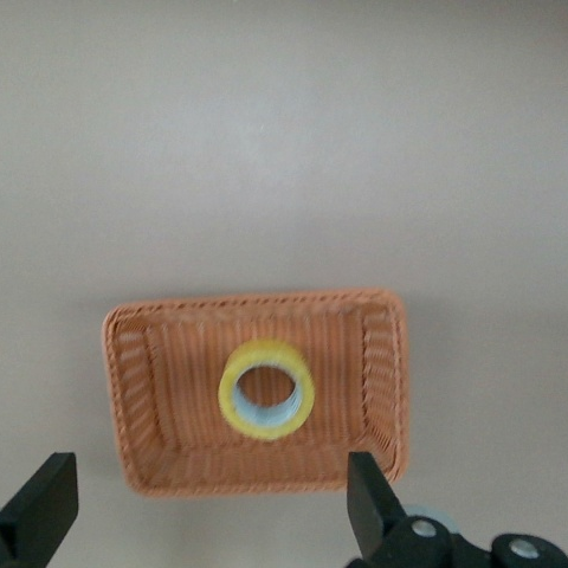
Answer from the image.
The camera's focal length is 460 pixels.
> After a 18 centimetres push forward along its pointing axis, is the end effector still shy of the brown basket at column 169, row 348? True or false?
True
> Measure how far the tape is from the gripper's fingertips. Tell me briefly.
approx 40.2 centimetres
> In image terms, is the brown basket left of the end effector? True or false?
True
